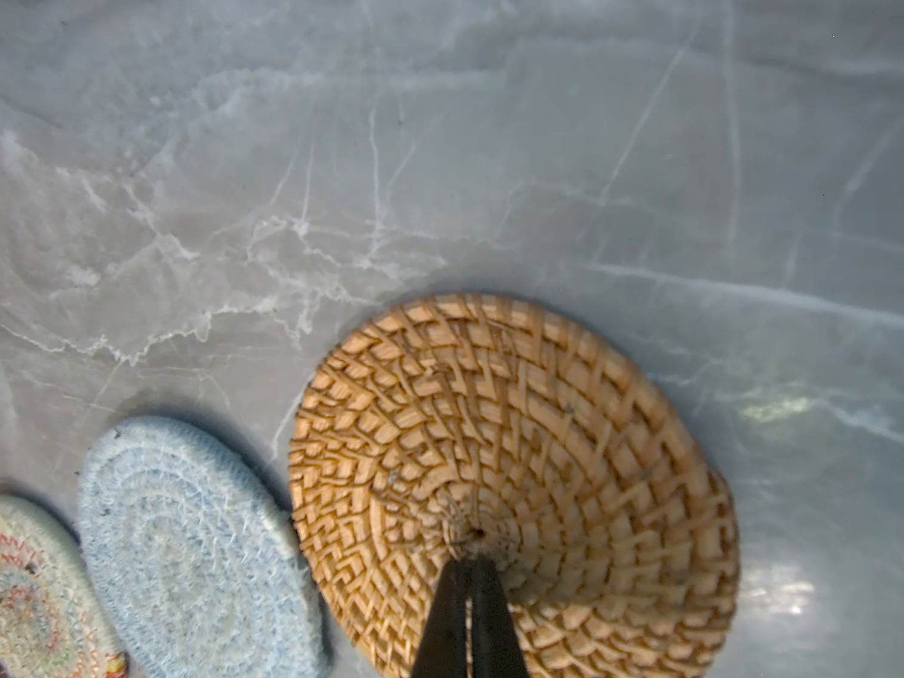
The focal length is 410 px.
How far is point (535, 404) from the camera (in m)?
0.08
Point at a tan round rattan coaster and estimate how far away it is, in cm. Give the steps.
Location: (535, 438)
Opposite edges: (289, 456), (739, 555)
Size in pixels = √((739 − 289)² + (555 − 456)²) = 461 px
True size ≈ 10.6 cm
Distance = focal length × true size ÷ size in pixels = 410 × 10.6 ÷ 461 = 9.4 cm
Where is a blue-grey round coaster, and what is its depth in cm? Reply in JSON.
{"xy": [192, 562], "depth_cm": 13.1}
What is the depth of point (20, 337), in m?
0.15
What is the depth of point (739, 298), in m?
0.07
